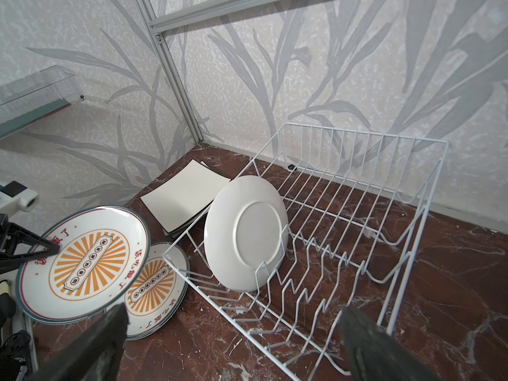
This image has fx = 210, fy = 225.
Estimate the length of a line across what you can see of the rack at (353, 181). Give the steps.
Physical size ~ 48.0 cm
Edges: (241, 332), (422, 138)
Size in the image = sqrt((422 - 241)**2 + (332 - 138)**2) = 265 px
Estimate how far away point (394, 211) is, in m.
0.448
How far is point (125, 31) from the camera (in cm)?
65.9
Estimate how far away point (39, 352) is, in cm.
46.0
